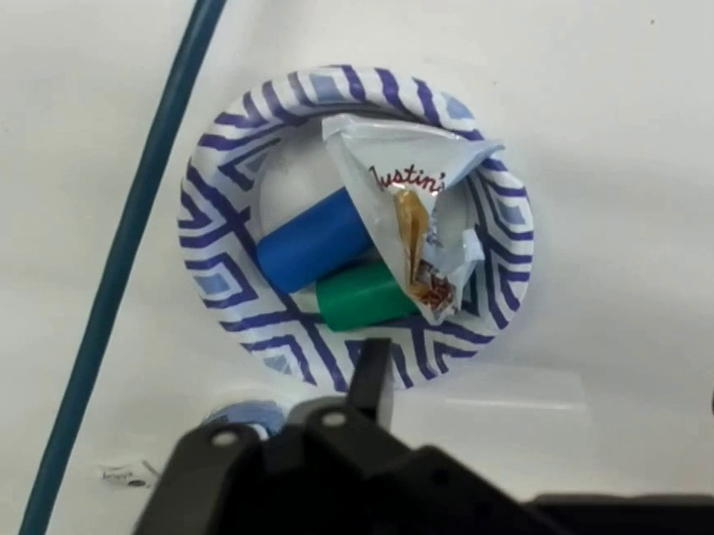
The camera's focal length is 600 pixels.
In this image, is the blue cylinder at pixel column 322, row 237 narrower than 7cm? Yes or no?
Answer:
Yes.
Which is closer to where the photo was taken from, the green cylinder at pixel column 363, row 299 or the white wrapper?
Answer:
The white wrapper.
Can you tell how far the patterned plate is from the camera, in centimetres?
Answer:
Estimated at 28.5cm.
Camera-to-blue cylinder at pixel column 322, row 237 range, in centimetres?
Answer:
Depth: 26.3cm.
